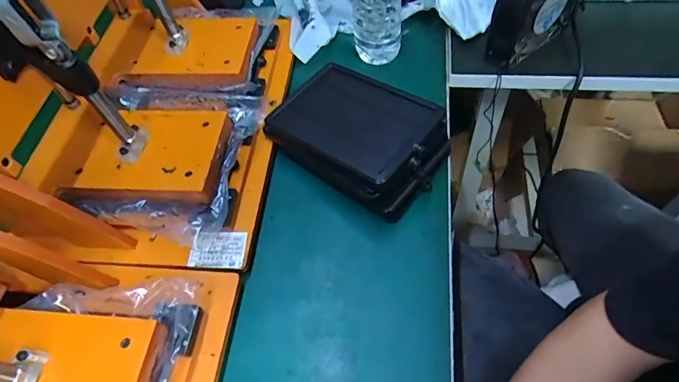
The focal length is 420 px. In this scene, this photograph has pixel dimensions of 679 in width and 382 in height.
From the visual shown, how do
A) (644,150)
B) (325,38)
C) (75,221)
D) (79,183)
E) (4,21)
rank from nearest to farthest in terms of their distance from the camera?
(4,21) < (75,221) < (79,183) < (325,38) < (644,150)

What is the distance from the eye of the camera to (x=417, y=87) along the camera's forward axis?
576 millimetres

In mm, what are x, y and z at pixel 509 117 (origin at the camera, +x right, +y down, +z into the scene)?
(437, -188, 1051)

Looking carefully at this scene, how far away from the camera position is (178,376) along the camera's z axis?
346mm

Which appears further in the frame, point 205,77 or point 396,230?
point 205,77

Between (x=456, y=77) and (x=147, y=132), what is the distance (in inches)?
14.38

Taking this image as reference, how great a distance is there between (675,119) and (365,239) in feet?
3.414

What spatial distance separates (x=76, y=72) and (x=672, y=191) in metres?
1.278

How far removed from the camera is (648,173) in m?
1.051

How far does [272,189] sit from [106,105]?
0.169 meters

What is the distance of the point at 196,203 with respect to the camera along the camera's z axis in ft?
1.367

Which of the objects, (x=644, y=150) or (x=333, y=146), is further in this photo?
(x=644, y=150)

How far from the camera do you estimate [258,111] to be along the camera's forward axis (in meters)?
0.472

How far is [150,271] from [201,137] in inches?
5.59

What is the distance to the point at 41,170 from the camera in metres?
0.454

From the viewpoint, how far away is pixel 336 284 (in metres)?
0.404

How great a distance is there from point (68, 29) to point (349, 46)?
32.5cm

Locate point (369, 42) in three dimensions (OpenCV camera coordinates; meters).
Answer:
(0.038, -0.191, 0.533)

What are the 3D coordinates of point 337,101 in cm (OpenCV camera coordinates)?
(-0.2, -10.1, 46.6)

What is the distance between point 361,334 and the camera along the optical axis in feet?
1.251

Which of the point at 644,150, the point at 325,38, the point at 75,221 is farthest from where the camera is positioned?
the point at 644,150

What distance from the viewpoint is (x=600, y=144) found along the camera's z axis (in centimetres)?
108.1

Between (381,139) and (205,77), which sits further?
(205,77)
